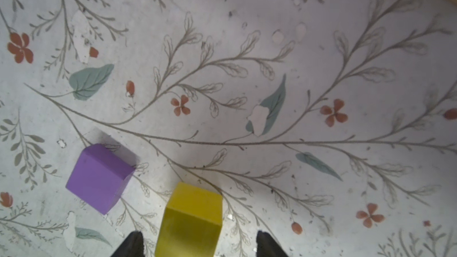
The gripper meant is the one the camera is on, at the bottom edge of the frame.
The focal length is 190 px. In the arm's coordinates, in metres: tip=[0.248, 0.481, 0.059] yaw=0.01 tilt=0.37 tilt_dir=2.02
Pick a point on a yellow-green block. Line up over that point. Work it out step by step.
Yellow-green block: pixel (191, 226)
Where the gripper would land: (198, 239)
Offset right in the image ≈ -0.004 m
Offset up in the image ≈ 0.007 m
Image right, in the arm's axes = (cos(yaw), sin(yaw)) = (cos(0.01), sin(0.01)) = (1.000, 0.010)
Image up, in the arm's axes = (-sin(yaw), cos(yaw)) = (-0.010, 1.000)
Move = offset right × image right + offset up × image up = -0.004 × (1.000, 0.010) + 0.007 × (-0.010, 1.000) = (-0.004, 0.007) m
Target = tip + move = (0.248, 0.481) + (-0.004, 0.007) = (0.244, 0.488) m
Distance to move = √((-0.004)² + 0.007²) = 0.008 m
Lined up to begin with (within 0.02 m)? 0.008 < 0.02, so yes
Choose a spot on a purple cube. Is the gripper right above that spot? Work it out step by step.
Purple cube: pixel (101, 175)
Where the gripper would land: (198, 239)
Offset right in the image ≈ -0.060 m
Offset up in the image ≈ 0.026 m
Image right, in the arm's axes = (cos(yaw), sin(yaw)) = (cos(0.01), sin(0.01)) = (1.000, 0.010)
Image up, in the arm's axes = (-sin(yaw), cos(yaw)) = (-0.010, 1.000)
Move = offset right × image right + offset up × image up = -0.060 × (1.000, 0.010) + 0.026 × (-0.010, 1.000) = (-0.060, 0.025) m
Target = tip + move = (0.248, 0.481) + (-0.060, 0.025) = (0.188, 0.506) m
Distance to move = √((-0.060)² + 0.025²) = 0.065 m
Lined up (within 0.02 m)? 0.065 ≥ 0.02, so no
